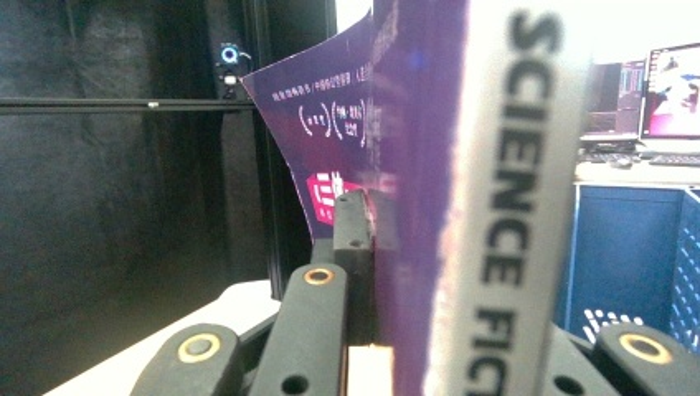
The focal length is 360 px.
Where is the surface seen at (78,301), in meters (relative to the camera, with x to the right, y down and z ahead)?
(-0.860, 0.329, 1.129)

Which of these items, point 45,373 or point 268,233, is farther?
point 268,233

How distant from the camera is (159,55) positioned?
1284 mm

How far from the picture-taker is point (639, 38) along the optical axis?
60.57 inches

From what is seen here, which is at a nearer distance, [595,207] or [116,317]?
[595,207]

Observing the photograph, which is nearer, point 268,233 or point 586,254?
point 586,254

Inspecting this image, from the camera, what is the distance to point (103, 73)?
3.780 ft

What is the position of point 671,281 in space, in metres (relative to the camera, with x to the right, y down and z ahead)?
(0.307, 0.080, 0.340)

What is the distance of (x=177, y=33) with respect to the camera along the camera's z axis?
52.55 inches

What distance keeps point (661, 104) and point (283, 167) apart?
1.613 metres

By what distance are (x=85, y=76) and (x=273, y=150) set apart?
70.8 cm

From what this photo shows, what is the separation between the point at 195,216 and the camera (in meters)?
1.455

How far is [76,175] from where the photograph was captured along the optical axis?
110.6 cm

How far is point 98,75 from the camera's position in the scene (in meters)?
1.142

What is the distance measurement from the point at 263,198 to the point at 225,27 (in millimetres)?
749

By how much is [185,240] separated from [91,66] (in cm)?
67.6

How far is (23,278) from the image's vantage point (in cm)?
102.4
